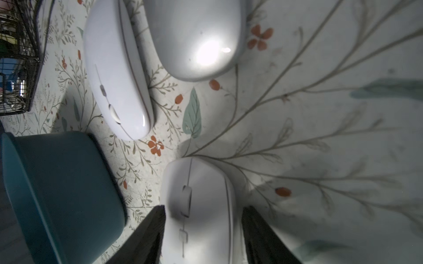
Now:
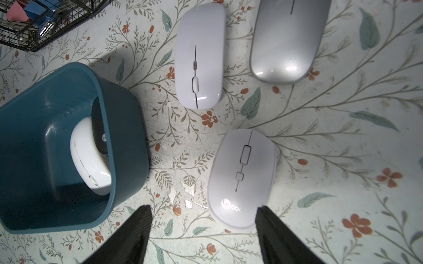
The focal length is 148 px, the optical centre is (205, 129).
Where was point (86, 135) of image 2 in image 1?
hidden
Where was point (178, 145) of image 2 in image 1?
[139, 181]
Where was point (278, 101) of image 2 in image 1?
[223, 102]
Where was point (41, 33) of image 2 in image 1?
[21, 95]
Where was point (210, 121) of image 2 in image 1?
[157, 148]
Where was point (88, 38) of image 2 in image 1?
[48, 85]
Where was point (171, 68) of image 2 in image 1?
hidden
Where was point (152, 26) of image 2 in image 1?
[78, 50]
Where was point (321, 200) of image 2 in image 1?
[329, 252]
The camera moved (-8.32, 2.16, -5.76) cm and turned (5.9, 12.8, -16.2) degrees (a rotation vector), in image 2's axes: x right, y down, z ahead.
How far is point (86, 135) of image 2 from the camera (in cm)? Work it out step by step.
Match in image 1: hidden, so can't triangulate
Estimated depth ≈ 20.6 cm
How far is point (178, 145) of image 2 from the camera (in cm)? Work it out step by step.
Match in image 1: (139, 181)
Lens distortion: small
Corrected for the turn = (139, 181) rotated by (-5.9, -12.8, 16.2) degrees = (73, 178)
Shift in x = 73 - 178 = -105 px
Pixels from centre = 73 - 205 = -132 px
Depth = (focal length * move right - pixels from centre * move ahead) / shift = (148 * (-8.32) - (-132) * (-5.76)) / (-105) = (-1231.36 - 760.32) / (-105) = -1991.68 / (-105) = 19.0 cm
